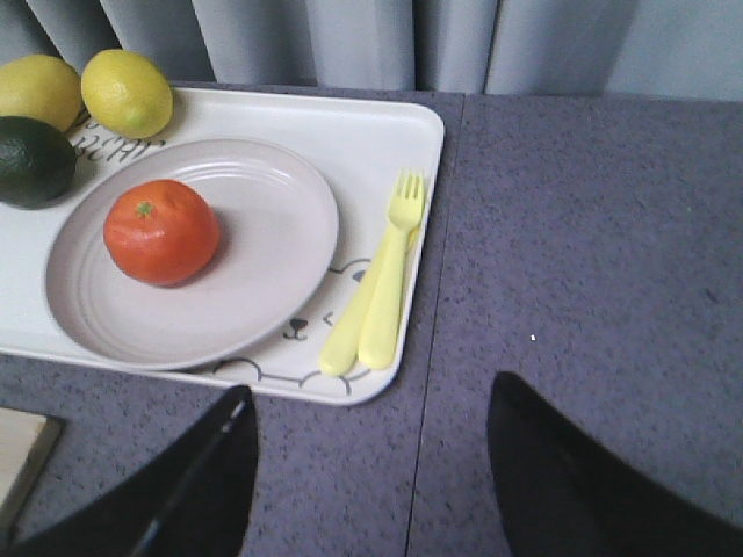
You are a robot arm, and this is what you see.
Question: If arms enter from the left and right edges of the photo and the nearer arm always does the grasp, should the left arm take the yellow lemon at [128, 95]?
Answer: yes

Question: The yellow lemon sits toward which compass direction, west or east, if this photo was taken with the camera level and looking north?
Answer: west

